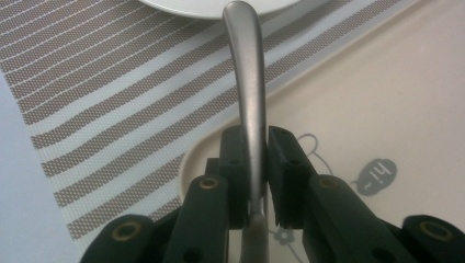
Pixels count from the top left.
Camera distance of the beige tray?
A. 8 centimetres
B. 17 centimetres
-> B.
